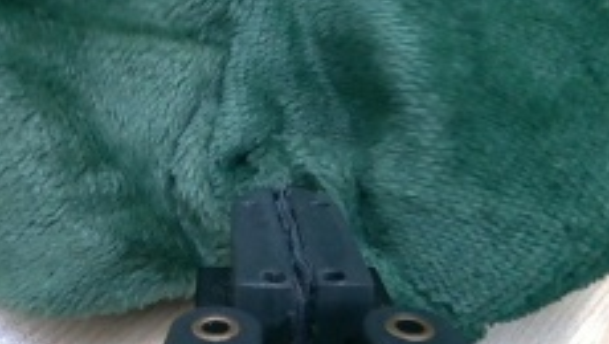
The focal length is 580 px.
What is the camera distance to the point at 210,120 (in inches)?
3.82

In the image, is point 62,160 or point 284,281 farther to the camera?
point 62,160

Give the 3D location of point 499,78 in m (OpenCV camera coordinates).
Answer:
(0.030, -0.015, 0.098)

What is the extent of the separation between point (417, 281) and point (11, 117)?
0.07 metres

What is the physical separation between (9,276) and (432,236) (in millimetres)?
68

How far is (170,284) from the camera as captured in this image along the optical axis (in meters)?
0.10

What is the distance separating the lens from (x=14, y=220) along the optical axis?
0.08 metres

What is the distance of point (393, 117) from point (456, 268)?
0.03m

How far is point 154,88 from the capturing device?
10.1cm

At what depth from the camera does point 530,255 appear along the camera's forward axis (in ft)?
0.30

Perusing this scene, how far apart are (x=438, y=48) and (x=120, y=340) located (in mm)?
83

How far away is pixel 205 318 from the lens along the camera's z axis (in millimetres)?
71

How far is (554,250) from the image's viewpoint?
0.302 feet

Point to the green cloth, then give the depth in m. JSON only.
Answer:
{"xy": [215, 86], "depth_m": 0.102}

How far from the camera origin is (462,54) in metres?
0.10

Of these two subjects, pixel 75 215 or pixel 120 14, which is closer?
pixel 75 215

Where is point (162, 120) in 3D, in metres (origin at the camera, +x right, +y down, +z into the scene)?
(-0.025, -0.009, 0.098)
